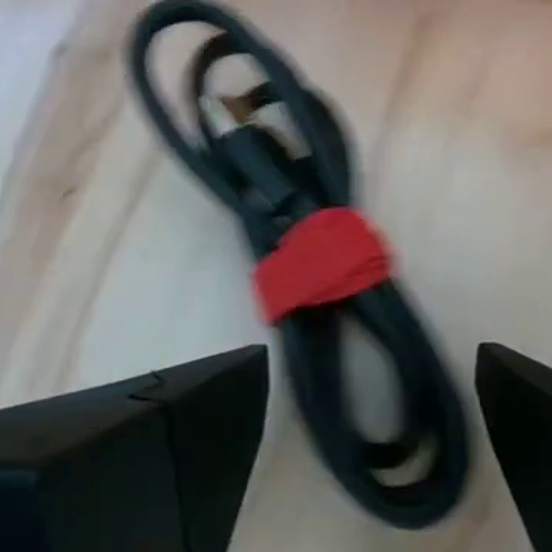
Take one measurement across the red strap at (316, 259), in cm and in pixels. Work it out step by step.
Real span ≈ 2.6 cm
Opposite edges: (255, 280), (379, 238)
Apparent span = √((379 - 255)² + (280 - 238)²) = 131 px
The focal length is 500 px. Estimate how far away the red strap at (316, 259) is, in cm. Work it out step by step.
Distance from the camera = focal length · real span / apparent span = 500 · 2.6 / 131 = 9.9 cm
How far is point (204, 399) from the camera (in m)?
0.075
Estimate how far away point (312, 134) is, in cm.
11.3
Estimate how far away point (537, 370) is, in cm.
8.8
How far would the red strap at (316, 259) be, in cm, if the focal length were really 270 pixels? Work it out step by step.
Distance from the camera = focal length · real span / apparent span = 270 · 2.6 / 131 = 5.4 cm
